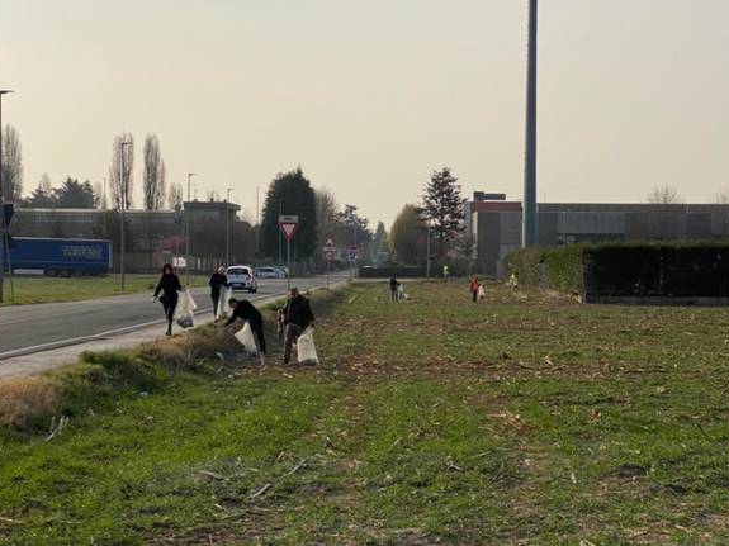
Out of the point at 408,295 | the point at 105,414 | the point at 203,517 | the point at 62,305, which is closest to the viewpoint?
the point at 203,517

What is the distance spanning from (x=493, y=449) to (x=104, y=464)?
145 inches

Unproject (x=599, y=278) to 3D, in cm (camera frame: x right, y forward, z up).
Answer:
(1143, 4587, -25)

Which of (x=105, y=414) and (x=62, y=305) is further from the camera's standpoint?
(x=62, y=305)

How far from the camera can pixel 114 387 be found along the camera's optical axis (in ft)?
41.8

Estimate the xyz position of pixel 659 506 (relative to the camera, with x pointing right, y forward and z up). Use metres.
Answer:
(2.21, 7.06, -1.75)

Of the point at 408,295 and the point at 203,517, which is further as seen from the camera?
the point at 408,295

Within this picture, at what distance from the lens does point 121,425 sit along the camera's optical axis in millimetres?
10503

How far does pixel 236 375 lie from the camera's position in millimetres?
15867

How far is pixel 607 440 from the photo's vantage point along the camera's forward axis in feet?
31.6

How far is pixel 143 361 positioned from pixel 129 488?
23.7 ft

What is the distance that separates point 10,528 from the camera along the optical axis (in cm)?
644

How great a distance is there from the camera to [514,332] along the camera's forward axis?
2573 centimetres

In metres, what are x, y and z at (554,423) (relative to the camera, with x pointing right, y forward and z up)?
(2.15, 10.66, -1.71)

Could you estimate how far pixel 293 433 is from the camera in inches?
400

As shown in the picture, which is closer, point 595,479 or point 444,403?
point 595,479

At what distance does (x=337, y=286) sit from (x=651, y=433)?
2131 inches

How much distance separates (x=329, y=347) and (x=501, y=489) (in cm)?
1375

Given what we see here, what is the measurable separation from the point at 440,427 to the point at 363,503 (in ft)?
11.0

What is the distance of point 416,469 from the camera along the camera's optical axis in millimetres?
8277

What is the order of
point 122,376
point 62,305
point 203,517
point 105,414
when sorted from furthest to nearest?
point 62,305, point 122,376, point 105,414, point 203,517

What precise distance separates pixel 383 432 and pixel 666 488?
11.2 ft

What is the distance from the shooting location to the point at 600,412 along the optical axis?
11.4 meters
